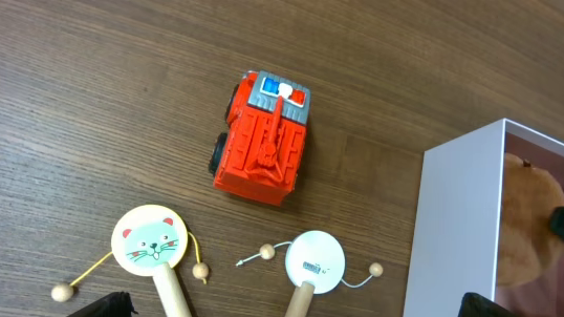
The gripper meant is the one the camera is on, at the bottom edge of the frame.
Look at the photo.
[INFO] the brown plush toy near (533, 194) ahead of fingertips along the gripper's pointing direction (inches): 6.4
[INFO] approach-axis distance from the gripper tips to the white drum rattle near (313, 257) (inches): 5.9
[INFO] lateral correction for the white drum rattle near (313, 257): right
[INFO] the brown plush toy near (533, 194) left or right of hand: right
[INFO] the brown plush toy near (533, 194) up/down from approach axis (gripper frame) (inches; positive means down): 1.8
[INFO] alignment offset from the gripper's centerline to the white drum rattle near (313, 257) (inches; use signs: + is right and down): 0.5, 3.8
